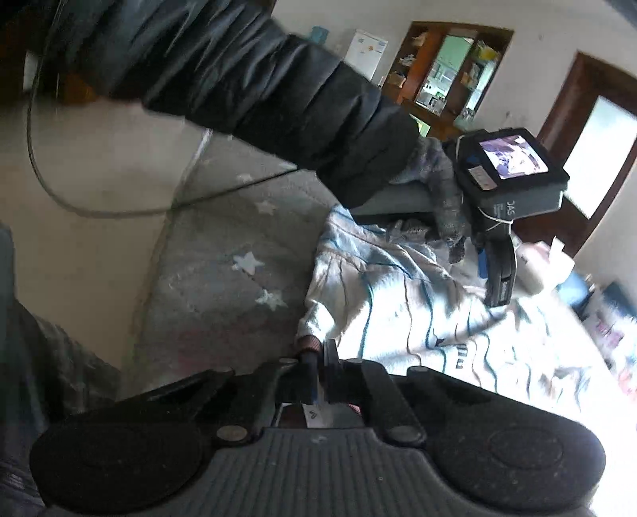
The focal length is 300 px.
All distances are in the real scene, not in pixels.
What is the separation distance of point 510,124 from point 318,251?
9.136 feet

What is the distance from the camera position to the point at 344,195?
24.3cm

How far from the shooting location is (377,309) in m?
0.215

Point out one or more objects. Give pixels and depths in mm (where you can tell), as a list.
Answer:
- black sleeve (279, 100): 199 mm
- towel (398, 310): 223 mm
- cable (81, 211)

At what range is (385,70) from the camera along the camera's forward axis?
3.653 m

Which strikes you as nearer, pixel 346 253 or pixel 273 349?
pixel 273 349

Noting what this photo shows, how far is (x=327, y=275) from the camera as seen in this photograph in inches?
8.96

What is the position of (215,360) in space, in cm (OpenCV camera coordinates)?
(-6.1, 5.0, 16.3)

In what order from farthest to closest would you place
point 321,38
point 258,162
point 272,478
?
point 321,38, point 258,162, point 272,478

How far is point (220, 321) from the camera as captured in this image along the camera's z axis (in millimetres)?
183

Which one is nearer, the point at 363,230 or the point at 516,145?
the point at 516,145

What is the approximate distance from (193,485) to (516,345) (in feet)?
1.107

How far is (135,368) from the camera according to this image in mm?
140

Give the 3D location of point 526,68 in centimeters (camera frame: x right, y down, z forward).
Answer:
(193.1, -192.1, 168.6)

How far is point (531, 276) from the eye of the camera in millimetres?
402

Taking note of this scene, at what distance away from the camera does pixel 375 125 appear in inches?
8.09

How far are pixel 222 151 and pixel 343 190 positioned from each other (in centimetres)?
21.1

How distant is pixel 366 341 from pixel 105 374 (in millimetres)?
223
